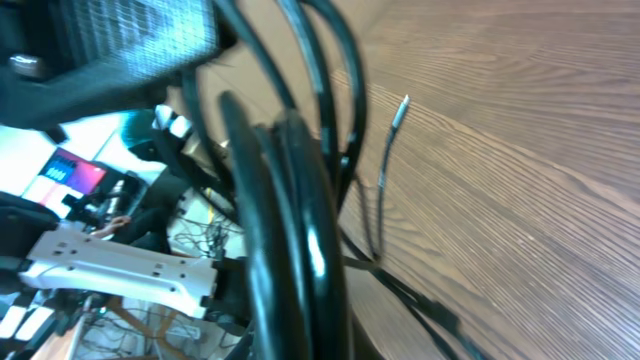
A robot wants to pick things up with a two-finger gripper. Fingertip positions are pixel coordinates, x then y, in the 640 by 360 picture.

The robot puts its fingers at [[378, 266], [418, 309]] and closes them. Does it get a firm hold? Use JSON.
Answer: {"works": false, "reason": "blocked"}

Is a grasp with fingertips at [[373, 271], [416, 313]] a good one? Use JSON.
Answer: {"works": false, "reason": "blocked"}

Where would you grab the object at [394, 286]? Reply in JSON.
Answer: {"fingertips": [[383, 295], [398, 269]]}

